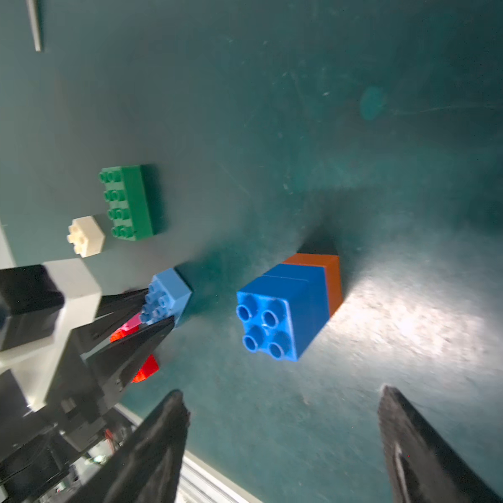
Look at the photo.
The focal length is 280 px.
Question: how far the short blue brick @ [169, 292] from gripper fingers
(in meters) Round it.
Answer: Around 0.19 m, I'd say.

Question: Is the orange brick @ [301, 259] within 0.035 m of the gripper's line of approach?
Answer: yes

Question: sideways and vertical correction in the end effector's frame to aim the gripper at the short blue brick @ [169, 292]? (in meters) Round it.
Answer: Move the gripper 0.10 m to the left and 0.06 m down.

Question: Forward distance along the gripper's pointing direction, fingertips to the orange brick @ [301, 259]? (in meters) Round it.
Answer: Estimated 0.09 m.

